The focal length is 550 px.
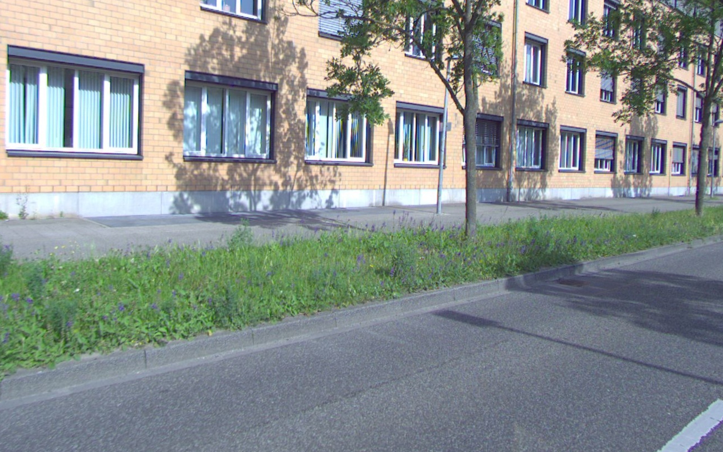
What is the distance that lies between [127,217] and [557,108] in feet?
65.6

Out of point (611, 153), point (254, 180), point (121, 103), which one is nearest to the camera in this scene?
point (121, 103)

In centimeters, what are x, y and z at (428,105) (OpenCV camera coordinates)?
(224, -397, 1894)

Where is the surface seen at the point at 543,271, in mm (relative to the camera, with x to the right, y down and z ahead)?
(2670, 634, 8576)

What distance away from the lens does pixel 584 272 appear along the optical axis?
30.4 feet

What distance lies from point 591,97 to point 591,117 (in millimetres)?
954

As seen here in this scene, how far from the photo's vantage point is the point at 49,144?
435 inches

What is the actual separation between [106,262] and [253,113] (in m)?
9.44

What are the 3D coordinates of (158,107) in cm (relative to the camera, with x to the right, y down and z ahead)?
(-462, -259, 1206)

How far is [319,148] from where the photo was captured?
16220mm

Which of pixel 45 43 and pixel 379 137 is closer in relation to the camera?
pixel 45 43

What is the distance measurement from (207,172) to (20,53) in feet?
15.4

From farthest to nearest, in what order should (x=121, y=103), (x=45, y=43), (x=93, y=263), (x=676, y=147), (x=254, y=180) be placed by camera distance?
(x=676, y=147)
(x=254, y=180)
(x=121, y=103)
(x=45, y=43)
(x=93, y=263)

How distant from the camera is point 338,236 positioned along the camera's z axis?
8.96m

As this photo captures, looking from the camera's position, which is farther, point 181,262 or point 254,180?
point 254,180

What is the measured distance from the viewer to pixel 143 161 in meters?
12.0

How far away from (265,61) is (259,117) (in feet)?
5.06

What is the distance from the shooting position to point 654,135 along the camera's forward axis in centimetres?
3360

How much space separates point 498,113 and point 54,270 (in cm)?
1914

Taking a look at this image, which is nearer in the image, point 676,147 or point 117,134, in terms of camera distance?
point 117,134

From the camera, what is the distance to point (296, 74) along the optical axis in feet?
48.6

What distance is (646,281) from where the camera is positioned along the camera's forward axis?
8.55 metres

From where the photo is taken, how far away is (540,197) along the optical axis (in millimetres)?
24767
